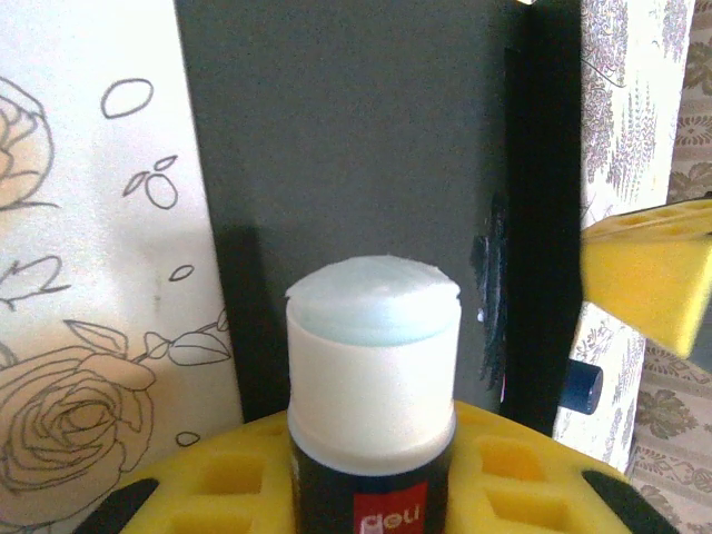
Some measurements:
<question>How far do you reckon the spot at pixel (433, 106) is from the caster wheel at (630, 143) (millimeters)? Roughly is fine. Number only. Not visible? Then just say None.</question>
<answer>None</answer>
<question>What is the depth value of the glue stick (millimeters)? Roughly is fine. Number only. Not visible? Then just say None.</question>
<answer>50</answer>
